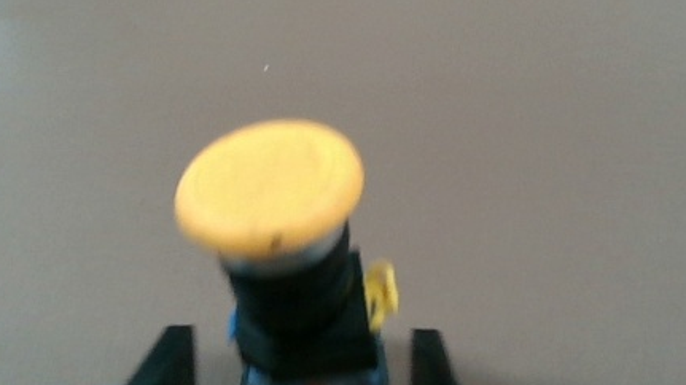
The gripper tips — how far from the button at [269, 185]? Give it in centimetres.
Approx. 6.9 centimeters.

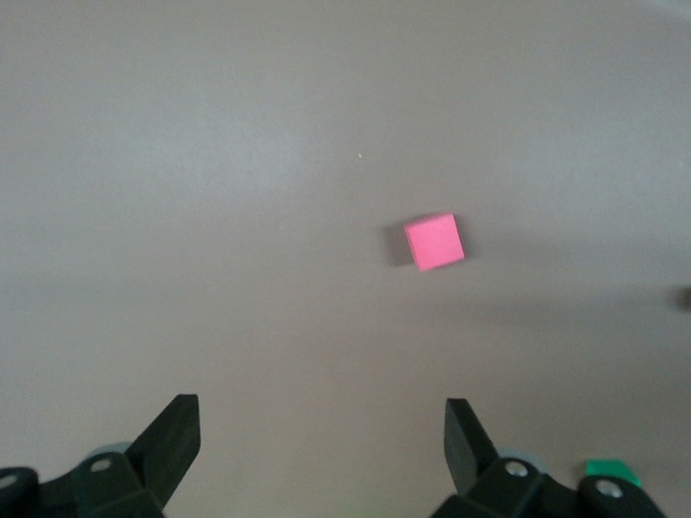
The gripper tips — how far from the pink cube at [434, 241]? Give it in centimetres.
Approx. 39.7 centimeters.

